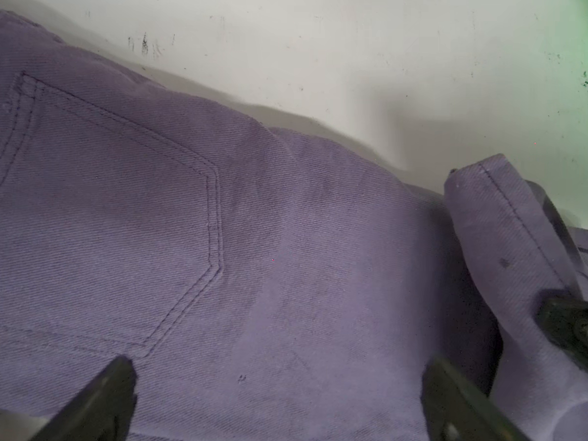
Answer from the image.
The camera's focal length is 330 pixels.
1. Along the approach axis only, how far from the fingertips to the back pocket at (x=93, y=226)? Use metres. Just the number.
0.092
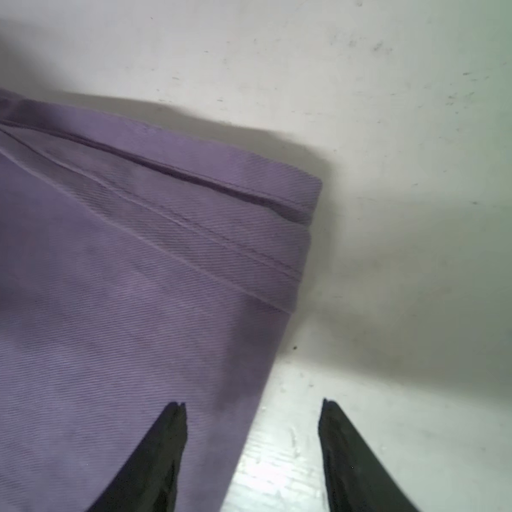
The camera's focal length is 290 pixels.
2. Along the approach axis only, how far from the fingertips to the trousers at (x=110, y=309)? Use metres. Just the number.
0.050
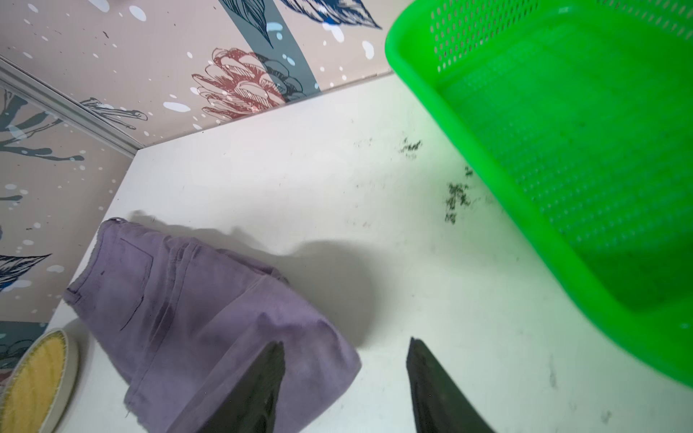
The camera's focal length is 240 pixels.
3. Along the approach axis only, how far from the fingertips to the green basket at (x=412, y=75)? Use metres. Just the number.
0.206
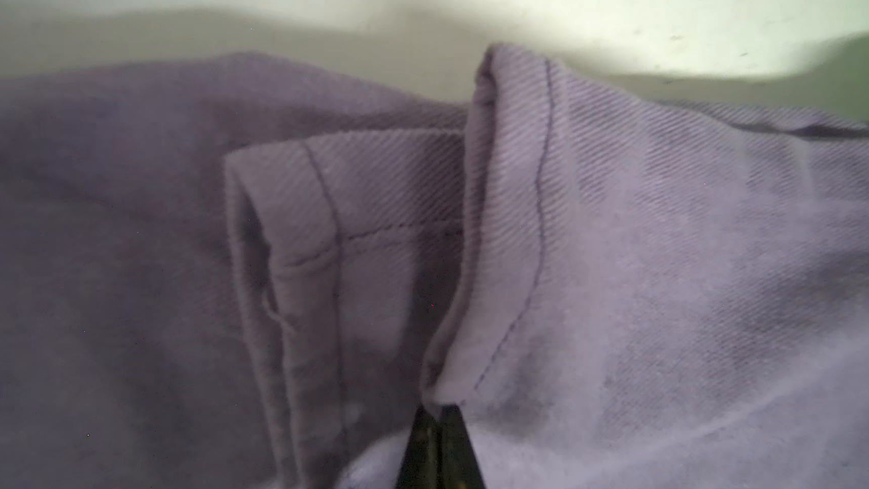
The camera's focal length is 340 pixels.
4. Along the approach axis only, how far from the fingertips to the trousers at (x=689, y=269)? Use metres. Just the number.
0.025
